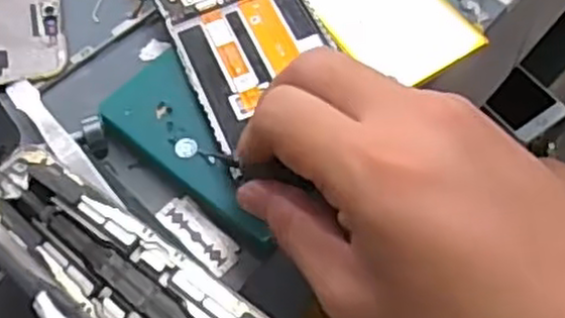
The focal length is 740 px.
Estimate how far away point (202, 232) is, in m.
0.333
